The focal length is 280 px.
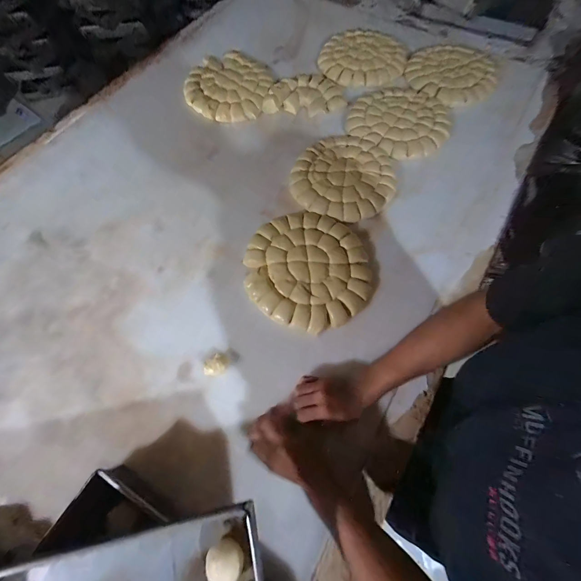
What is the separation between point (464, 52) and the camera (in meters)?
0.921

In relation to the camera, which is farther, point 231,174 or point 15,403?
point 231,174

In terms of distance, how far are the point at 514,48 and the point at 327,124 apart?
80.0 cm

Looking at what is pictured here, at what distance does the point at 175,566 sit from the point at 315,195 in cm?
72.3

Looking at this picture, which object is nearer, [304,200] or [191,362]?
[191,362]

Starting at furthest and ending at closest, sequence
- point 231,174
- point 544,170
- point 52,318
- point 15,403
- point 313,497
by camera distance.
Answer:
point 544,170, point 231,174, point 52,318, point 15,403, point 313,497

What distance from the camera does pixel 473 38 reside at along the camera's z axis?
0.956m

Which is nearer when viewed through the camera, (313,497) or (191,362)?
(313,497)

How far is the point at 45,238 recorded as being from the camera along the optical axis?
673 millimetres

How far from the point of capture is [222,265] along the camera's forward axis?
643 mm

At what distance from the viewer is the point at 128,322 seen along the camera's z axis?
1.939 ft

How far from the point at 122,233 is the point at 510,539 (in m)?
0.804

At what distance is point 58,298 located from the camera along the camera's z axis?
0.606 m

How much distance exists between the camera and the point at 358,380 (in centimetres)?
50.0

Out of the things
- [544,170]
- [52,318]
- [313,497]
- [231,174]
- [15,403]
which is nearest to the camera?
[313,497]

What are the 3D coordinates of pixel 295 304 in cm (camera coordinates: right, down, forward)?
(1.1, 3.0, 58.5)

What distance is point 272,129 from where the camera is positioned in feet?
2.671

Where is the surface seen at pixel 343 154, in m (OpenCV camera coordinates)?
(0.142, -0.361, 0.744)

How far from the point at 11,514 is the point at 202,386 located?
1.163 feet

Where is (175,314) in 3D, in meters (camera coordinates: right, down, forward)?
(-0.247, 0.052, 0.599)

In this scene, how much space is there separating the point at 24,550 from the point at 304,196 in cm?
82.2

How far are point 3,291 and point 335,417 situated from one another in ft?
2.428

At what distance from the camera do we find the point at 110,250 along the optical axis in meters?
0.655
